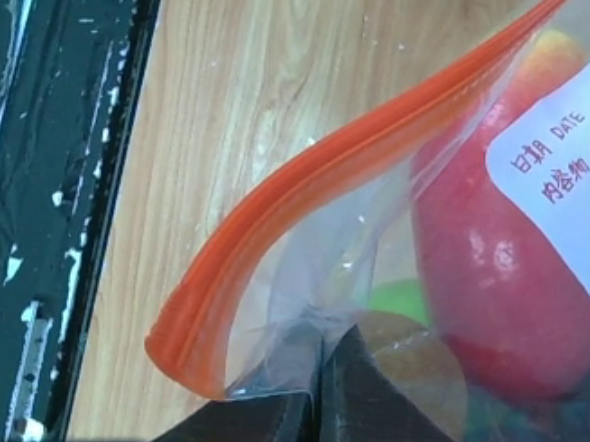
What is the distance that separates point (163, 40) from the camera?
40.1 cm

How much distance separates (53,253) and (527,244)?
0.947ft

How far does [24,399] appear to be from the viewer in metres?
0.366

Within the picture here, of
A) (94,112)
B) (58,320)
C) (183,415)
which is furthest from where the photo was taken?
(94,112)

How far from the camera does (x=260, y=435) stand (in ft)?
0.271

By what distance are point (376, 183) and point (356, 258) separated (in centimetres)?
1.6

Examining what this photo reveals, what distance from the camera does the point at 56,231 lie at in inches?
15.16

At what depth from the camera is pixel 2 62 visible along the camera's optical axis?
1.354 ft

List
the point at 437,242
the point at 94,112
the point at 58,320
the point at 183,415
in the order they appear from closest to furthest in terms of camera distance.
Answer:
the point at 437,242 < the point at 183,415 < the point at 58,320 < the point at 94,112

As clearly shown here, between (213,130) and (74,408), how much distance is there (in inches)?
6.27

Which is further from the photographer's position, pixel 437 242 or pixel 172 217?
pixel 172 217

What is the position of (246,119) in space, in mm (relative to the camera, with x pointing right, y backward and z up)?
(-25, -381, 54)

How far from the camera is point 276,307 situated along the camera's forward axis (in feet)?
0.390

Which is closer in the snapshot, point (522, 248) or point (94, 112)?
point (522, 248)

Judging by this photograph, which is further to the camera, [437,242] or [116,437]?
[116,437]

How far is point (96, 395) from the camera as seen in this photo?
360 mm

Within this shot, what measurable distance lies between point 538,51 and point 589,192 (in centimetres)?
3.8

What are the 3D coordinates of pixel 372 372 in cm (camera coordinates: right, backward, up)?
(1.2, -10.6, -2.3)

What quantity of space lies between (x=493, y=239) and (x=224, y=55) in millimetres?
269

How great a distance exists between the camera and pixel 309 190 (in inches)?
5.04

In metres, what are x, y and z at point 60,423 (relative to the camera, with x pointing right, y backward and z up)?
(-0.117, -0.361, -0.102)

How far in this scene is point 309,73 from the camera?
0.382 m

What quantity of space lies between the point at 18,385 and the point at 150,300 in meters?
0.080
